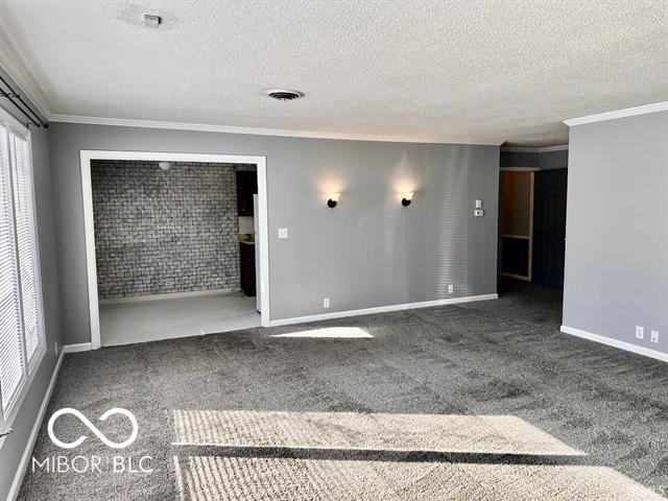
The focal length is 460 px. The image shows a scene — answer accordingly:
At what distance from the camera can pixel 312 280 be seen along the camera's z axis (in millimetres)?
5859

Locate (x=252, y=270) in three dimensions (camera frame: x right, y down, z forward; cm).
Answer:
(-133, 33, 742)

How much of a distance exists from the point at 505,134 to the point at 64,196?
17.5 feet

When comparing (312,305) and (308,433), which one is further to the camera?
(312,305)

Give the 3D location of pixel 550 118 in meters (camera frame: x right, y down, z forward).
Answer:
(2.32, -1.41, 4.89)

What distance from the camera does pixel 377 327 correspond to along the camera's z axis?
5.57 m

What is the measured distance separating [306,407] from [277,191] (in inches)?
114

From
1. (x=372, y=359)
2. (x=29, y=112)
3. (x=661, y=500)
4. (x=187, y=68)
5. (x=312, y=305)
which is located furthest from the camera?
(x=312, y=305)

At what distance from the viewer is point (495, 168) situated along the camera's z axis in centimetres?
695

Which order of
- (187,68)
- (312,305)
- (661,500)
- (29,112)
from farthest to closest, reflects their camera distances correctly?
(312,305) → (29,112) → (187,68) → (661,500)

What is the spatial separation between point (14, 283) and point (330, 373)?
2495 millimetres

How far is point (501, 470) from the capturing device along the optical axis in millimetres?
2613

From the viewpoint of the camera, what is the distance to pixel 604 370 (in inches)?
163

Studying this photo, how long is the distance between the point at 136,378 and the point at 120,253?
12.2 ft

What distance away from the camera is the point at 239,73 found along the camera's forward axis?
307 centimetres

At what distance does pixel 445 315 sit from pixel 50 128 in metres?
5.02

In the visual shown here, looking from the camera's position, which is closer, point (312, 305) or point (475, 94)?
point (475, 94)

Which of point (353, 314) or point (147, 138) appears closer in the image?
point (147, 138)

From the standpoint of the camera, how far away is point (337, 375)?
13.3 ft

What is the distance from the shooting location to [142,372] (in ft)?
13.8

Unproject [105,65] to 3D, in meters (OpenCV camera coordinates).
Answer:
(-1.44, -1.17, 2.88)

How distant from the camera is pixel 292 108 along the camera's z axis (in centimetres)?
420

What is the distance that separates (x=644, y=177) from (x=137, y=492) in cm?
494
